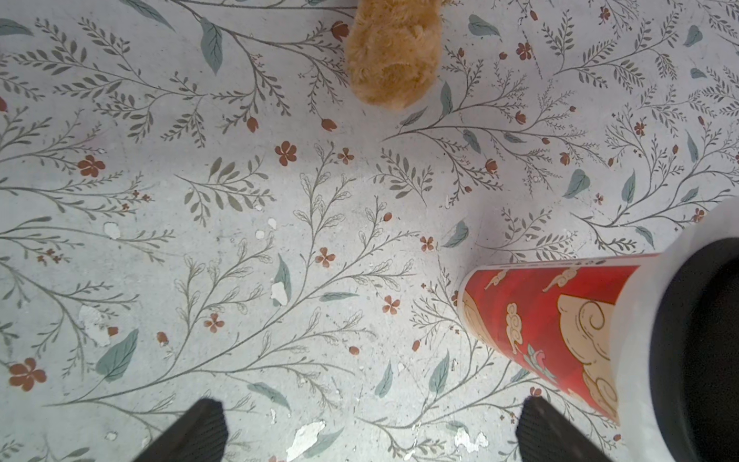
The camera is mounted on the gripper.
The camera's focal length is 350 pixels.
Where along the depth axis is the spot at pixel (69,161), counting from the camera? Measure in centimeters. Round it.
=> 24 cm, roughly.
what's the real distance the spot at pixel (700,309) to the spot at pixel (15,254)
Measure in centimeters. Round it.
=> Straight line: 36 cm.
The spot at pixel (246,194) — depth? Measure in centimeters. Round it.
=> I'd estimate 26 cm.
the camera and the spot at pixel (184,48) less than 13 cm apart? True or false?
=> False
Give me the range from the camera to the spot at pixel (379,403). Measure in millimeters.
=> Maybe 271 mm.
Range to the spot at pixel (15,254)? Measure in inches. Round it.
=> That's 9 in.
